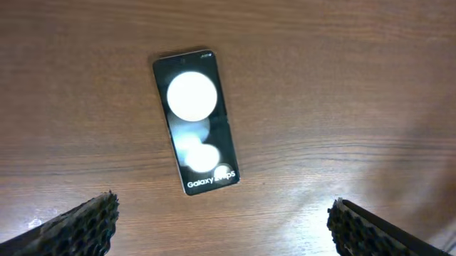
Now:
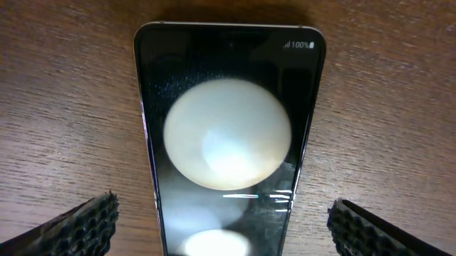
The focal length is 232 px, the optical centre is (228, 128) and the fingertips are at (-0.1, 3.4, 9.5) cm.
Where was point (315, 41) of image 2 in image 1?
[211, 53]
